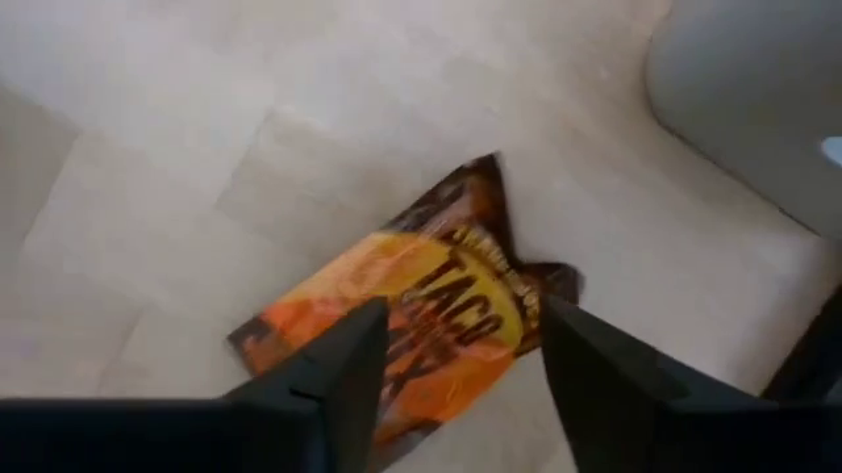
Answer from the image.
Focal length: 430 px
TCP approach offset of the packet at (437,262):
3.6 centimeters
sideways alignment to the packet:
left: 0.6 centimeters
